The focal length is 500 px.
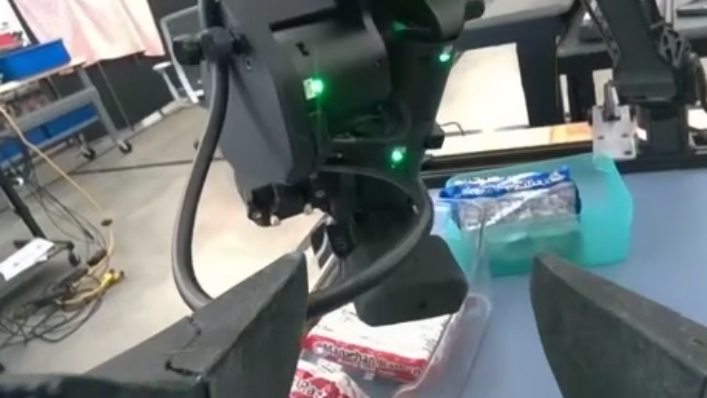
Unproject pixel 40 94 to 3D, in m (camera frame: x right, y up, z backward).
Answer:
(-2.715, 0.910, -4.414)

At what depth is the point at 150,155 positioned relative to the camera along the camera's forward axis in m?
4.644

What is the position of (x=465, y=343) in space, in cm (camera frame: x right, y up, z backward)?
(10.3, -13.1, -45.4)

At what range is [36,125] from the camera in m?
4.201

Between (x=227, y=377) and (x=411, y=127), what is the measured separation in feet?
0.684

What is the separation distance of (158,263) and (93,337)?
1.805 feet

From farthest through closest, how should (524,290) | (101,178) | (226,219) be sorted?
(101,178) > (226,219) > (524,290)

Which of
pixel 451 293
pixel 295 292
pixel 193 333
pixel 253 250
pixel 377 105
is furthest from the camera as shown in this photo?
pixel 253 250

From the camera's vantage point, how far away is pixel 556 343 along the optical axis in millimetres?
93

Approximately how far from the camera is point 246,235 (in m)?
2.740

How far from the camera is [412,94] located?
9.81 inches

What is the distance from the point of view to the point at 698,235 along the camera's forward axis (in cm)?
48.0

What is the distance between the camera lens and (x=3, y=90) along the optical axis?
3.856m

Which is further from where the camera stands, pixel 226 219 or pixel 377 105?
pixel 226 219

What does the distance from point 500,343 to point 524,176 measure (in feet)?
0.518

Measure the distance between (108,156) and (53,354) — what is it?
313.1 centimetres

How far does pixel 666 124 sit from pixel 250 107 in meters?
0.565

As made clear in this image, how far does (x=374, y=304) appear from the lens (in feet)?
0.834

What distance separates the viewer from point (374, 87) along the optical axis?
0.710 feet

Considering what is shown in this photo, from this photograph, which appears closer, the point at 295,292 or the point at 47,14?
the point at 295,292

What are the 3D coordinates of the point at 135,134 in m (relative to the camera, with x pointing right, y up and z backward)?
(-2.292, 0.678, -5.332)

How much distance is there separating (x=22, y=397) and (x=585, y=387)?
0.080m
